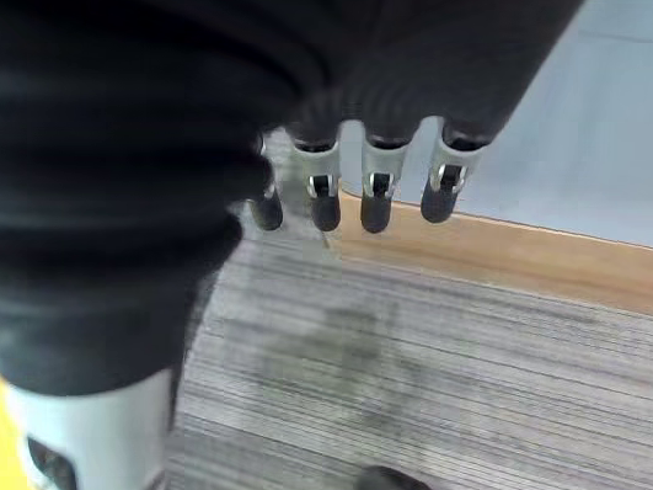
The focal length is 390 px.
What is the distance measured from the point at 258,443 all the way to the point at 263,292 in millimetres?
225

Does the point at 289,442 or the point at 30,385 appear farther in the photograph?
the point at 289,442

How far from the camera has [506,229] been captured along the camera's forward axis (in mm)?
439

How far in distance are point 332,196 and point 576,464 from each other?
507 millimetres

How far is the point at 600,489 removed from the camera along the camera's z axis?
17.82 inches

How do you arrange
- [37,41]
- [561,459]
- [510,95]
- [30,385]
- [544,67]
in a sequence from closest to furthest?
[37,41] < [30,385] < [510,95] < [544,67] < [561,459]

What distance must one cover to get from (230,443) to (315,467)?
0.130 metres

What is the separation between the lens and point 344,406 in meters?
0.534

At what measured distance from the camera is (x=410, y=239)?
510 mm

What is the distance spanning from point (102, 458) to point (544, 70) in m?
0.291

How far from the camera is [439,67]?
0.082 m

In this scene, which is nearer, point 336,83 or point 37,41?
point 37,41

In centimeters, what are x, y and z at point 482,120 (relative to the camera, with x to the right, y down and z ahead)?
(4.0, -3.1, 10.2)

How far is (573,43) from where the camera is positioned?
0.229m

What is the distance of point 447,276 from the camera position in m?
0.571

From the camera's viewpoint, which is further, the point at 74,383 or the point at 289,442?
the point at 289,442

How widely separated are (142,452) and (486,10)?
12.1 centimetres

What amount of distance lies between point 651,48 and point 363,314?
1.410 ft

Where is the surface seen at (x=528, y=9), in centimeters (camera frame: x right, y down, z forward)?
(3.5, -4.0, 7.1)

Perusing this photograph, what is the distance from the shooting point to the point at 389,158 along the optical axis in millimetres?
156

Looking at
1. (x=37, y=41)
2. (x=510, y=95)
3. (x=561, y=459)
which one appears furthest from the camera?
(x=561, y=459)

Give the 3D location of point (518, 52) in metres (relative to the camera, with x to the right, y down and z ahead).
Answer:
(0.037, -0.037, 0.078)

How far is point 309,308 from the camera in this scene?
0.593 m
